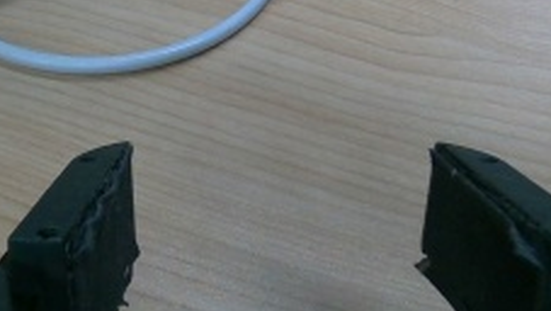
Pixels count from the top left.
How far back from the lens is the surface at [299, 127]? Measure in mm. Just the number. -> 159
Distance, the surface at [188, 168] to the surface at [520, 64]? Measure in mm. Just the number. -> 117
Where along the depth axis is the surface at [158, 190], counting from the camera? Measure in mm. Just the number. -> 143
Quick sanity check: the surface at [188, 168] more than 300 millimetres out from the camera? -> Nope.
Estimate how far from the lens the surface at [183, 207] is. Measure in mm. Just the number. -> 141
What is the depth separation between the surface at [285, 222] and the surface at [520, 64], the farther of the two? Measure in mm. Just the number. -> 41
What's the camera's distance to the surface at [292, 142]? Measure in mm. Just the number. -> 156
